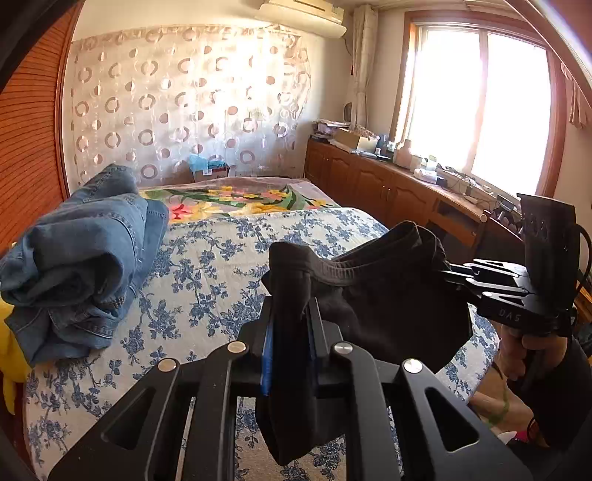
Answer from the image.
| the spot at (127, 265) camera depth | 0.147 metres. |
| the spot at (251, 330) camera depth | 0.090 metres. |
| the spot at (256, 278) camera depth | 0.304 metres. |
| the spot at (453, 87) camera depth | 1.100 metres. |
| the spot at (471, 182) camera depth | 1.165 metres. |
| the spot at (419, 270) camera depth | 0.171 metres. |
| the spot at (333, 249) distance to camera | 0.390 metres. |
